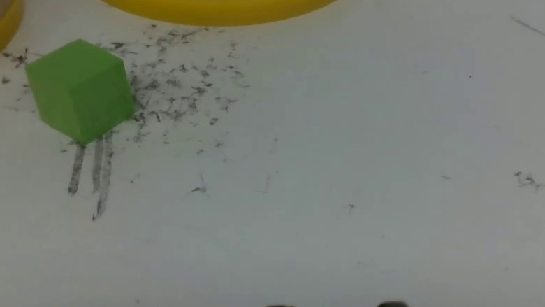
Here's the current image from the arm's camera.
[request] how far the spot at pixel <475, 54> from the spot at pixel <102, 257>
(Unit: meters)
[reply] Roughly 0.222 metres.
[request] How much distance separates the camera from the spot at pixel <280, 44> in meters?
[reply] Roughly 0.350 metres.
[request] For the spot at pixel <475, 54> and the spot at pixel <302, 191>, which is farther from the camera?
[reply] The spot at pixel <475, 54>.
